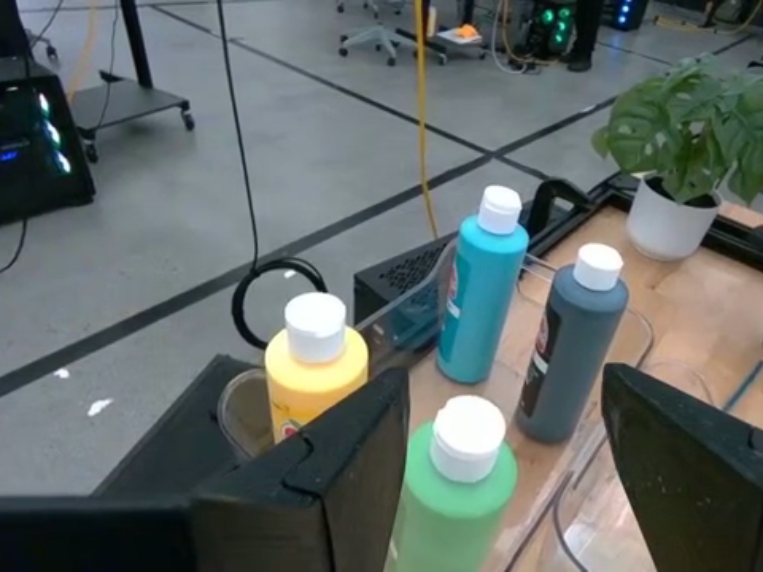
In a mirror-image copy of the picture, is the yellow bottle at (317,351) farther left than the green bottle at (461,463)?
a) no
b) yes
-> a
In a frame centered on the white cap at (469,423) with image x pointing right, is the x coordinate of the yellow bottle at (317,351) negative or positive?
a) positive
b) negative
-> b
